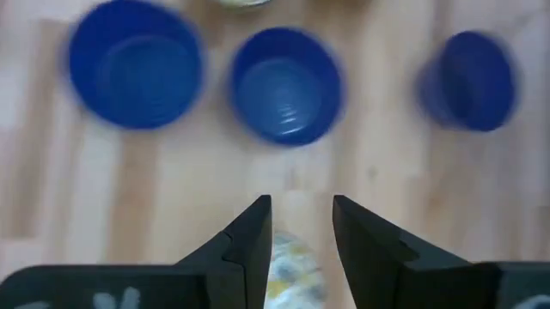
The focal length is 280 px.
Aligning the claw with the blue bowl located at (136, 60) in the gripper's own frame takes 15.0cm left and 4.7cm up.
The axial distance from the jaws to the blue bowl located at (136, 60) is 19.6cm.
